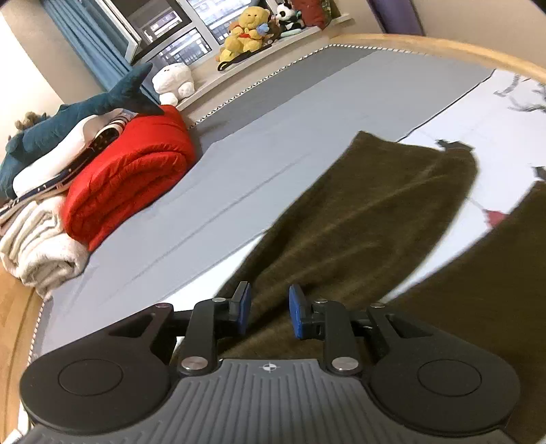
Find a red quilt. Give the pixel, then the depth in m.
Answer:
(129, 177), 0.720 m

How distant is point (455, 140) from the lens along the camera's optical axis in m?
0.328

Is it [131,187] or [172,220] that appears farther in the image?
[131,187]

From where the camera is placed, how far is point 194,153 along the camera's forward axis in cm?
81.2

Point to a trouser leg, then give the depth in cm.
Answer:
(359, 218), 32.1 cm

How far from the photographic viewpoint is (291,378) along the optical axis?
0.053 meters

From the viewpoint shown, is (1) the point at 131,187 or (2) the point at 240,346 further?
(1) the point at 131,187

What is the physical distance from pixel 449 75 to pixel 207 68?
1455 millimetres

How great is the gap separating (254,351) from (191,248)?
300 mm

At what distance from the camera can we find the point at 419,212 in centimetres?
28.3

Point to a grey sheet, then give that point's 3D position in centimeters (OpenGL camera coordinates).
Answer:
(239, 154), at (-8.2, 20.5, -67.8)

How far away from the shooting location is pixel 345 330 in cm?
7.4

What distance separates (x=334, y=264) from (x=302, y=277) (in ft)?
0.138

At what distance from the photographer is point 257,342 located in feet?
0.910

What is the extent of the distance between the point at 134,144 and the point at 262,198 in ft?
1.655

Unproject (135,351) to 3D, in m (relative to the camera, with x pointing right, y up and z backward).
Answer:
(-0.037, -0.033, -0.057)

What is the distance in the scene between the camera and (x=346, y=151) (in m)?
0.428

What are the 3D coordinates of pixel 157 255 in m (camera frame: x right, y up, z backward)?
(-0.267, -0.063, -0.569)

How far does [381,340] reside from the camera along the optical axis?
0.068 m
